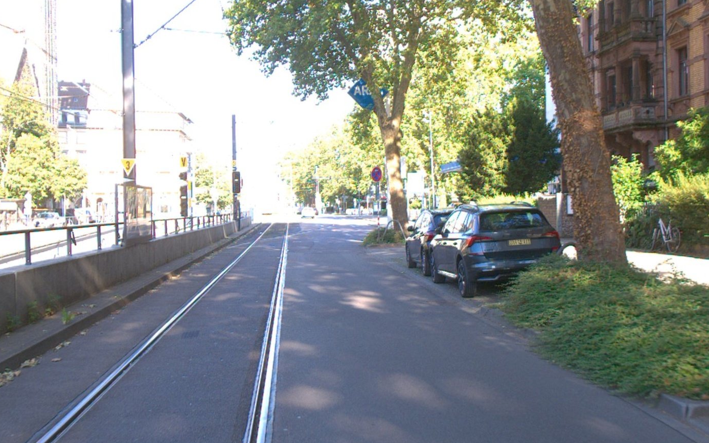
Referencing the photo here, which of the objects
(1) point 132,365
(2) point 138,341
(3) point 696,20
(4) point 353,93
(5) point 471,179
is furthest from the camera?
(5) point 471,179

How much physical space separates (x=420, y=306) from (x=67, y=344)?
17.9ft

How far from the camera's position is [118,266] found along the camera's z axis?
50.0 feet

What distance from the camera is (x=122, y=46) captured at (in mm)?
17376

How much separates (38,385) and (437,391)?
11.3ft

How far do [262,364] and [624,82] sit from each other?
118 feet

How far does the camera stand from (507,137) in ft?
144

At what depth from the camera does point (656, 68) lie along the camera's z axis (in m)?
36.5

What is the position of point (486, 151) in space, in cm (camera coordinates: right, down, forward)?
(692, -353, 4381)

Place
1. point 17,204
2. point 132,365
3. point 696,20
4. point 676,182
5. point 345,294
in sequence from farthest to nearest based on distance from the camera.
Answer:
point 17,204, point 696,20, point 676,182, point 345,294, point 132,365

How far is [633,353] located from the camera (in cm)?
723

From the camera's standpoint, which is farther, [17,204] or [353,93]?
[17,204]

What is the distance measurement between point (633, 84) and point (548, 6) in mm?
26629

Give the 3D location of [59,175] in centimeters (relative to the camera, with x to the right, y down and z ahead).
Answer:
(-2726, -407, 7492)

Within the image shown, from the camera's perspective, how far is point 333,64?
3486cm

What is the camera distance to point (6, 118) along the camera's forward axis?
246 ft

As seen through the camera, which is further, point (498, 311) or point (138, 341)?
point (498, 311)

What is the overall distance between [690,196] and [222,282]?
40.3ft

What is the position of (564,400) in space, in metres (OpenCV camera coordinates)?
(1.64, 1.33, 6.58)

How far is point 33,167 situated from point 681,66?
4922 centimetres

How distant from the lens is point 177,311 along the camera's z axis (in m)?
12.0

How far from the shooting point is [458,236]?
14.9 m

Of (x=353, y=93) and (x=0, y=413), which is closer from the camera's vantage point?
(x=0, y=413)
